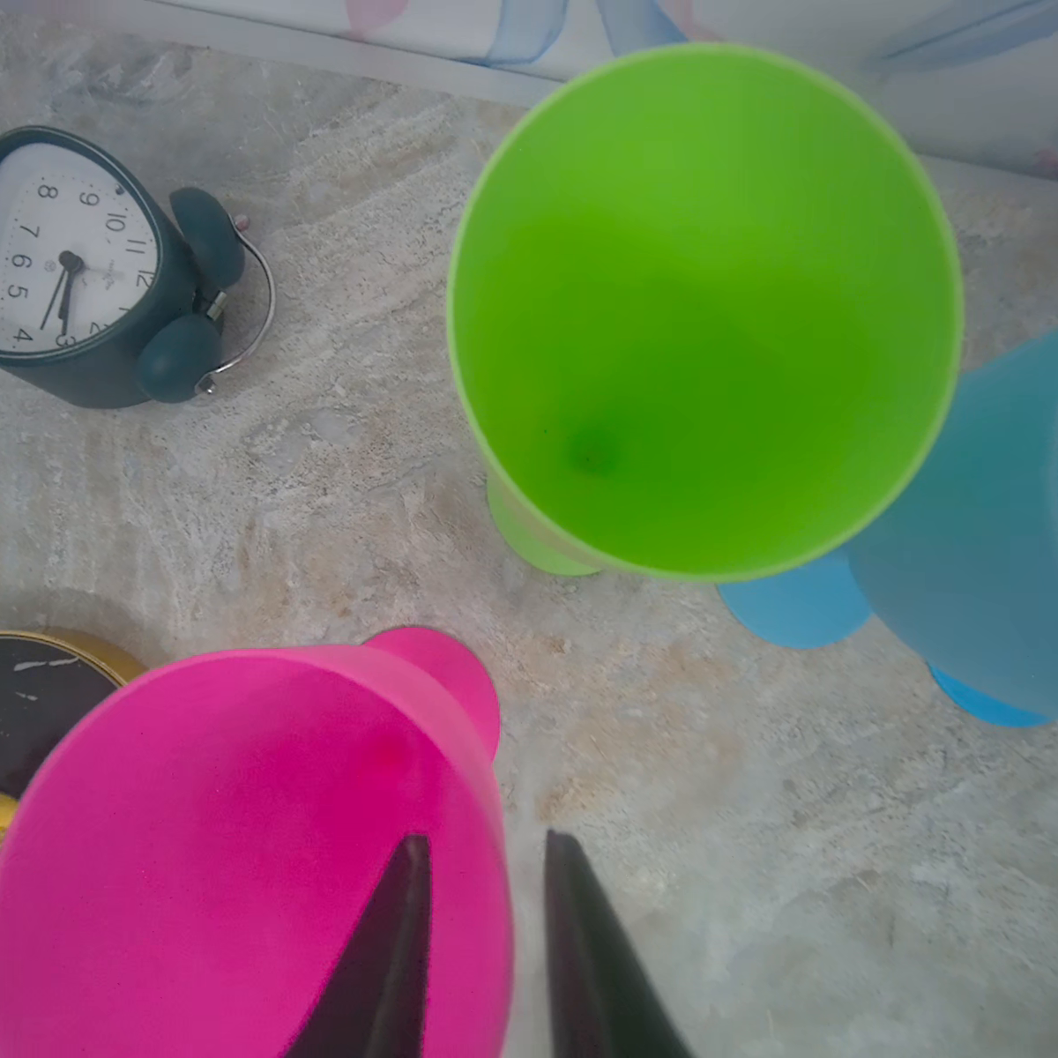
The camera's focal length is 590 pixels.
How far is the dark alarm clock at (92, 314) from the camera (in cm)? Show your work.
Actual size: about 8.1 cm
Opposite edges: (57, 396), (146, 191)
Apparent size = sqrt((146 - 57)^2 + (396 - 191)^2) = 223 px
Distance = focal length * actual size / apparent size = 590 * 8.1 / 223 = 21.4 cm
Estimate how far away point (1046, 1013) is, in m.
0.238
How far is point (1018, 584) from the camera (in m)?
0.100
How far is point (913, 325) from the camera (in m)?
0.099
